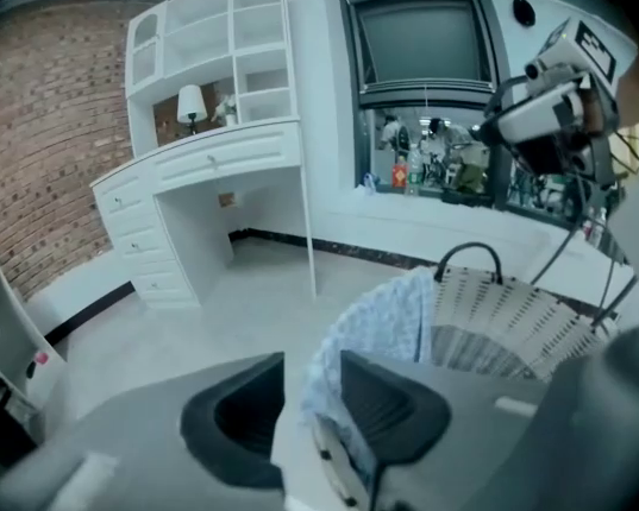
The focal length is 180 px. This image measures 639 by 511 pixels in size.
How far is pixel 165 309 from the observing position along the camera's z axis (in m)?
0.740

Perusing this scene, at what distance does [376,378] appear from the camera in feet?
0.232

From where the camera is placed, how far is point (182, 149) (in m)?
0.457

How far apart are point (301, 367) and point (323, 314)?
0.258 m

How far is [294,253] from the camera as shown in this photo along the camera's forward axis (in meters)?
1.263

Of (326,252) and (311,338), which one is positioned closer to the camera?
(311,338)

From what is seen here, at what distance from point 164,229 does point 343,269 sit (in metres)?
0.913

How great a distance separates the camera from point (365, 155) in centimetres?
119.0

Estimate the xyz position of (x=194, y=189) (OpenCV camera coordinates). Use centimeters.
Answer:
(-63.5, -34.7, 77.4)

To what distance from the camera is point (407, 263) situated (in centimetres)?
98.7

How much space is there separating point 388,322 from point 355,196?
1.018 metres

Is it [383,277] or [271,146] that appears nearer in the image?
[271,146]

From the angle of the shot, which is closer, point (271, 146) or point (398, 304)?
point (398, 304)

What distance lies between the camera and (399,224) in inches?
36.37

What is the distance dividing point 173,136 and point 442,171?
1876 millimetres

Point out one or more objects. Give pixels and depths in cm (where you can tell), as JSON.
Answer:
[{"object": "black hoop handle", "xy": [474, 250]}, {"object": "cloth", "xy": [378, 320], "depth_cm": 23.6}]

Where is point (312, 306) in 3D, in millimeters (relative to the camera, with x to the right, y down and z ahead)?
(-31, 228, 788)

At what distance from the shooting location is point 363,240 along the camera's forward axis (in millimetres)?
1076
